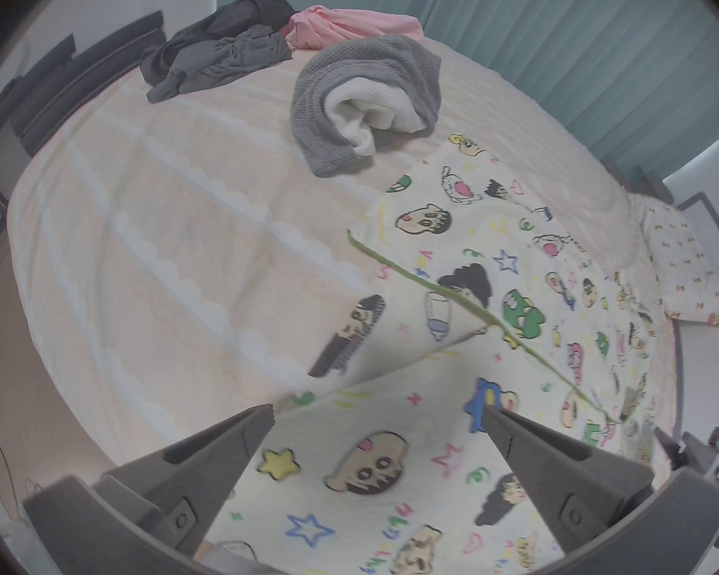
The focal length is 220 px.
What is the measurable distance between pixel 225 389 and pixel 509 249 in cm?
26.3

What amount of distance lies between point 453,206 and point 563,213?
24.7 centimetres

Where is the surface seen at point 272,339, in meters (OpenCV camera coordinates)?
(-0.055, 0.032, 0.131)

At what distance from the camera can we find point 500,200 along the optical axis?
21.4 cm

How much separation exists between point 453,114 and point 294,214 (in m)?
0.34

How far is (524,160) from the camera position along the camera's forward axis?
29.8cm

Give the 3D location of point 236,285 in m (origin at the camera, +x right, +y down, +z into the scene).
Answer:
(-0.083, -0.002, 0.138)

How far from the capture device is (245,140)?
0.19 m

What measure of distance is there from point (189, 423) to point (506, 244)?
29.6cm

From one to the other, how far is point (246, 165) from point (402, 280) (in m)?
0.17

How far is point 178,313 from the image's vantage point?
0.12 metres

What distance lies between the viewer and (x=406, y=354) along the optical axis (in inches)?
5.55

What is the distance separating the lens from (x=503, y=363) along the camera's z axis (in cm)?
14.4

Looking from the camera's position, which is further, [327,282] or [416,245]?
[416,245]

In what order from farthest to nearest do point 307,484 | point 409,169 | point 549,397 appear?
point 409,169 > point 549,397 > point 307,484

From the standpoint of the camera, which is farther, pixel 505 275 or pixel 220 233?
pixel 505 275

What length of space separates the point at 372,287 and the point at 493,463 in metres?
0.16

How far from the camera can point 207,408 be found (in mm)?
107

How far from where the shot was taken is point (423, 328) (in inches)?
5.94

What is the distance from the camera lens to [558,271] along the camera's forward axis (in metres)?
0.20

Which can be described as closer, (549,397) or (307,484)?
(307,484)

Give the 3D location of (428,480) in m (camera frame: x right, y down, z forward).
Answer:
(0.042, 0.124, 0.107)

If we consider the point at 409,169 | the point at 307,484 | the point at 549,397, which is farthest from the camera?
the point at 409,169
